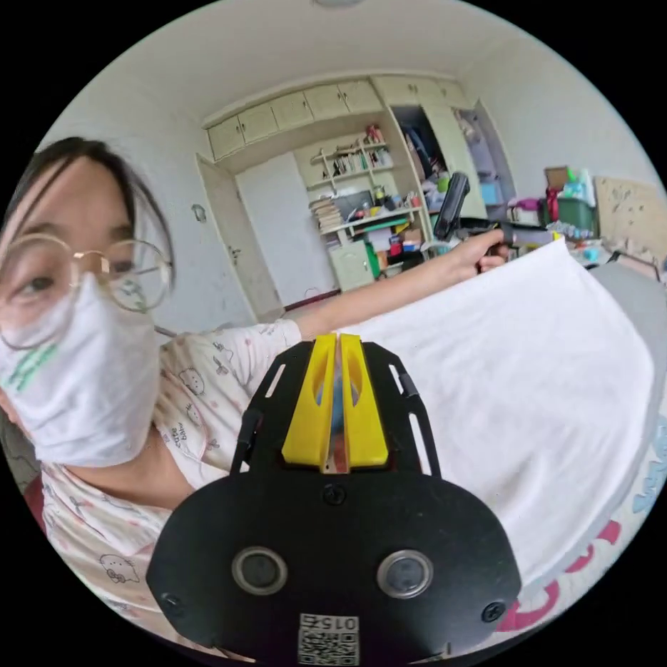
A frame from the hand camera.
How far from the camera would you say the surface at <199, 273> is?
Approx. 58.1 in
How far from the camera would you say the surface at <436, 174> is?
Approx. 82.4 in
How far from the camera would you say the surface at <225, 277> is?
Approx. 73.5 in
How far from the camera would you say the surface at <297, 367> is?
Approx. 3.7 in
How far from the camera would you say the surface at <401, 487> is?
Approx. 1.7 in
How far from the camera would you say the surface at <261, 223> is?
Approx. 112.3 in
